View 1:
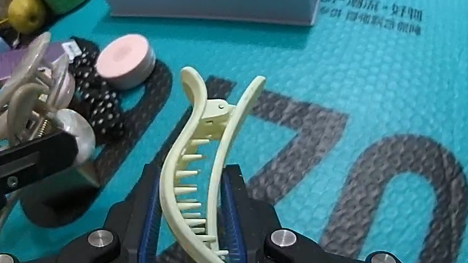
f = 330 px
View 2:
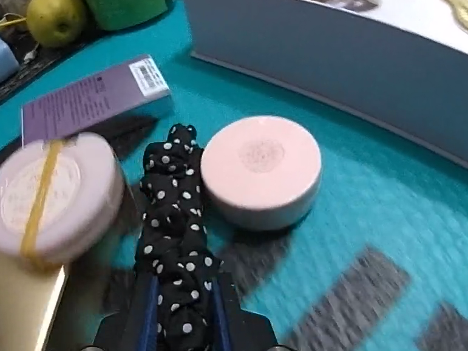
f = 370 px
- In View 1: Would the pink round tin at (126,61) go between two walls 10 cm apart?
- Yes.
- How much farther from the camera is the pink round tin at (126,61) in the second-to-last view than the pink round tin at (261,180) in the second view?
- 12.9 cm.
